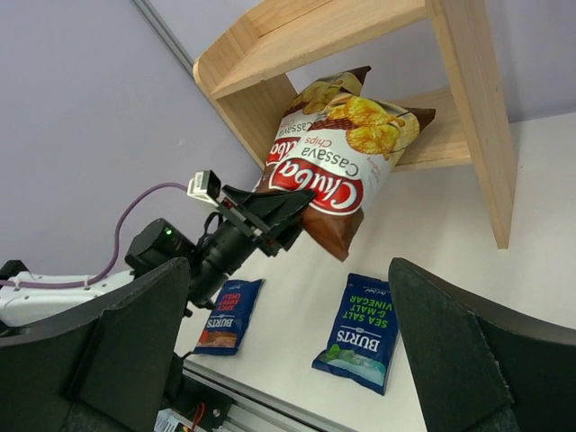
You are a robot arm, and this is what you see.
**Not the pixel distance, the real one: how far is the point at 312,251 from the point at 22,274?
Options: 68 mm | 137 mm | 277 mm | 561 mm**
561 mm

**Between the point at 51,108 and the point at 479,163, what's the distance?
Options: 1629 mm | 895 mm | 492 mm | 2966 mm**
895 mm

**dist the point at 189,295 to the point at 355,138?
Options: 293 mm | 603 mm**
293 mm

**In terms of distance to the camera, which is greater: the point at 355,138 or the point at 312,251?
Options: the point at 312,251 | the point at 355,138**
the point at 312,251

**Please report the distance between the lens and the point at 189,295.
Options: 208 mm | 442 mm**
442 mm

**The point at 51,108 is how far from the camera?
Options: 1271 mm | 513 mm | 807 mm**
807 mm

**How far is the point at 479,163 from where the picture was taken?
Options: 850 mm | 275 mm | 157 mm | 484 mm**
484 mm

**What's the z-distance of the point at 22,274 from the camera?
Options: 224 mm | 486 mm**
486 mm

